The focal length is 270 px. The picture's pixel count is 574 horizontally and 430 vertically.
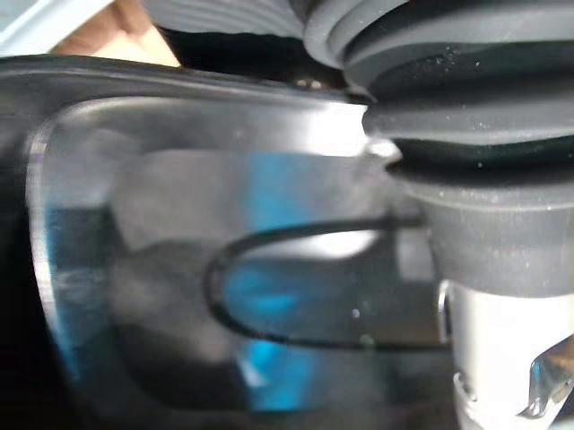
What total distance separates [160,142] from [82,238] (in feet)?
0.23

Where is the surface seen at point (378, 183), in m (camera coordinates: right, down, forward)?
(0.040, -0.020, 0.131)

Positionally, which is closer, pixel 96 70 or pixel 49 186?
pixel 96 70

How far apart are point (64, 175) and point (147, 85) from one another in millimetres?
64

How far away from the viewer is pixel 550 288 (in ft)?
0.26

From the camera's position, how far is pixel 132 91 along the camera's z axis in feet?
0.33

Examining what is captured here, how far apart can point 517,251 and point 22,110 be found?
7.01 inches

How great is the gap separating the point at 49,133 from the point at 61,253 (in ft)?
0.20

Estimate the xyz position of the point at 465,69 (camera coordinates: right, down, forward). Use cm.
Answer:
(3.4, -3.1, 5.4)

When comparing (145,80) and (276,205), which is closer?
(145,80)

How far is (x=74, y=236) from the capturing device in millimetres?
137

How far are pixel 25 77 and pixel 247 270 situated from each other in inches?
4.51

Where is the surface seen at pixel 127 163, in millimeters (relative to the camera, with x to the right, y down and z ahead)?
(-76, -28, 122)

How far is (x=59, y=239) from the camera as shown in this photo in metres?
0.14

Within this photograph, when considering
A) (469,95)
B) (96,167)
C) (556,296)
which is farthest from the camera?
(96,167)

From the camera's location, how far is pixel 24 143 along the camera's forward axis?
10.9cm

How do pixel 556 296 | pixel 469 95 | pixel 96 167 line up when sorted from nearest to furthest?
pixel 469 95 → pixel 556 296 → pixel 96 167

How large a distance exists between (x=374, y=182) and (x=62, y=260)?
0.16 metres

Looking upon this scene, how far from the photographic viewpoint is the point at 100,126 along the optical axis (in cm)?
11.2

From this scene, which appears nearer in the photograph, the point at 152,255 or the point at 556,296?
the point at 556,296

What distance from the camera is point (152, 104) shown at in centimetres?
10.5

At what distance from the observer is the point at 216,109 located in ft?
0.35

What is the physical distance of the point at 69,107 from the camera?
10.5cm
